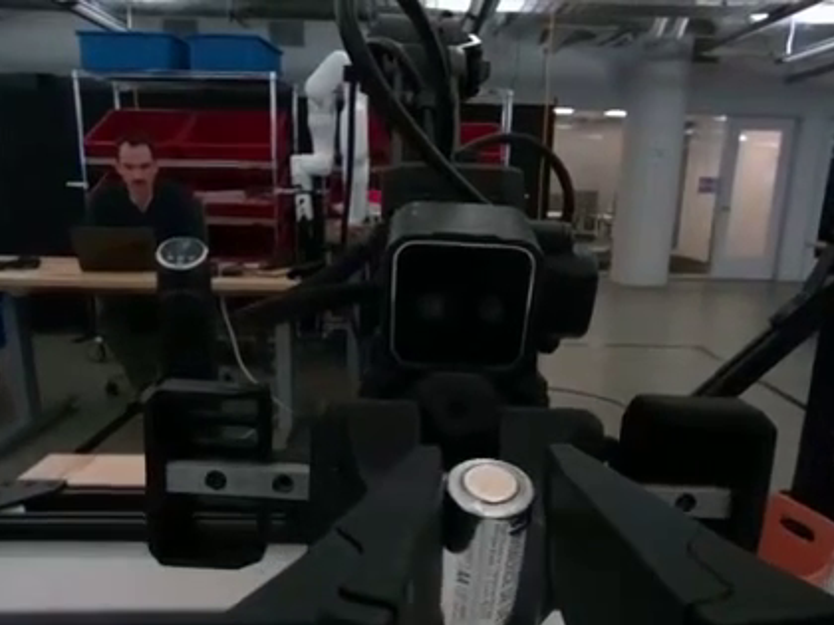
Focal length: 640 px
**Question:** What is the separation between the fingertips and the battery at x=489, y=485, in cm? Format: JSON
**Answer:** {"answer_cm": 0.4}

